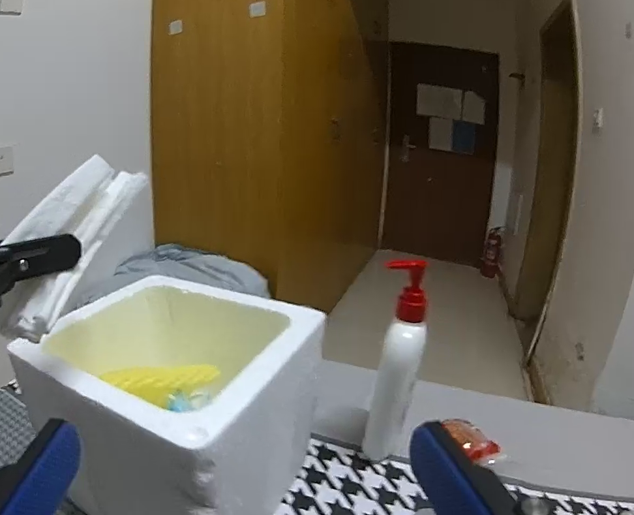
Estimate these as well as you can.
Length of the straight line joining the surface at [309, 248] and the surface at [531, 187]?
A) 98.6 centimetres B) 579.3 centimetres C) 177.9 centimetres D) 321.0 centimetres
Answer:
C
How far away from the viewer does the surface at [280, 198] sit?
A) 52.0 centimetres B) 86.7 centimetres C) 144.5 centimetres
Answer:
C
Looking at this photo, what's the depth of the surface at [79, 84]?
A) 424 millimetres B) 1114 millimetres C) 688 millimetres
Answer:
B
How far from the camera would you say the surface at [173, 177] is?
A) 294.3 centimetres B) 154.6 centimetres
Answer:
B
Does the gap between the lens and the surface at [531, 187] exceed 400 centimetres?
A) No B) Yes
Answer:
A
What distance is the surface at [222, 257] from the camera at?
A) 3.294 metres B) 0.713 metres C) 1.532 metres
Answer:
C
